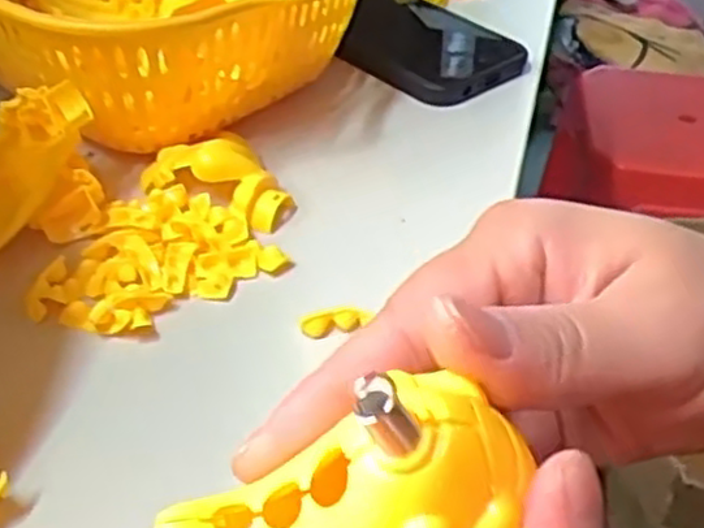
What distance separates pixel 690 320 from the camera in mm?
184

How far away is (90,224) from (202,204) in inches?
1.76

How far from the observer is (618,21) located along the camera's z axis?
1.716 meters

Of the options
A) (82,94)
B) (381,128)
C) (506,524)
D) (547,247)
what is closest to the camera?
(506,524)

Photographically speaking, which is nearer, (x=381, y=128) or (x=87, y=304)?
(x=87, y=304)

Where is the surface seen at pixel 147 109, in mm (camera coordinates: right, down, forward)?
(-86, -65, 379)

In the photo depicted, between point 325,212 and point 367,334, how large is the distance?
8.04 inches

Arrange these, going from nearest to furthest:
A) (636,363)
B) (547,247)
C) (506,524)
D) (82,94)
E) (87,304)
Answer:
(506,524) → (636,363) → (547,247) → (87,304) → (82,94)

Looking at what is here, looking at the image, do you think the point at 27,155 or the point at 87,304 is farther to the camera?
the point at 27,155

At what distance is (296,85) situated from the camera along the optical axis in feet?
1.453

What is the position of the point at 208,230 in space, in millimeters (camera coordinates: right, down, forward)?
(-57, -13, 358)

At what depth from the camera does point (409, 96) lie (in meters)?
0.467

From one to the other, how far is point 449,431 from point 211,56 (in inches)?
10.30

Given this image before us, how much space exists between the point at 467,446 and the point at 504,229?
0.235 feet

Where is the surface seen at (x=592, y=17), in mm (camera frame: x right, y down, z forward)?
(463, -474, 1684)

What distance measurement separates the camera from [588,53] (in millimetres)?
1660

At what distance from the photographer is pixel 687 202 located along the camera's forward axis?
98.8cm

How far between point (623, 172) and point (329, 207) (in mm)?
695

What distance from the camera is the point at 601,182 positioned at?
988mm

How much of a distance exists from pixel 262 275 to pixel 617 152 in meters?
0.768

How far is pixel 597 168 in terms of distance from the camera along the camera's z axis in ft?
3.305

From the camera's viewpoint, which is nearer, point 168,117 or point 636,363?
point 636,363

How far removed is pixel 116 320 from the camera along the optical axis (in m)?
0.320
